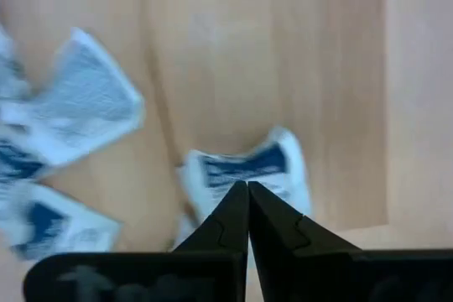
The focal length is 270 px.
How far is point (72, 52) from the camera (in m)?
0.111
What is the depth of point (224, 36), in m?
0.109
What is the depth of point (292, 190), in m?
0.122
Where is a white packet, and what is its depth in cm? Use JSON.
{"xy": [85, 110], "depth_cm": 11.5}
